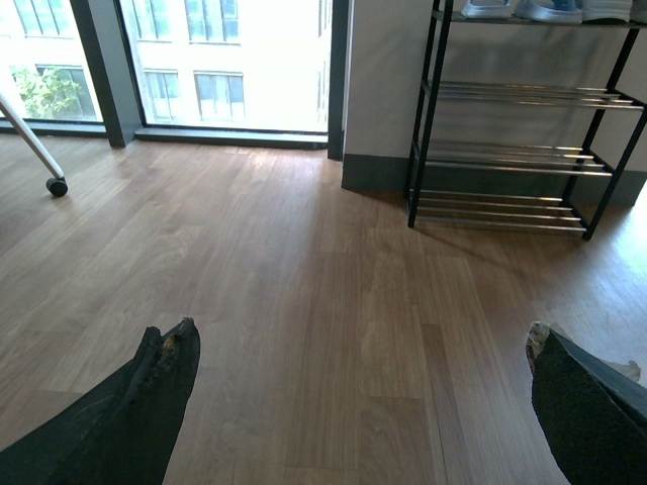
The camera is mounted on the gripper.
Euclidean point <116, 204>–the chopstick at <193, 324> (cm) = chopstick not visible
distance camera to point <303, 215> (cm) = 113.4
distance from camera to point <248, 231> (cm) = 106.0
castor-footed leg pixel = <59, 187>
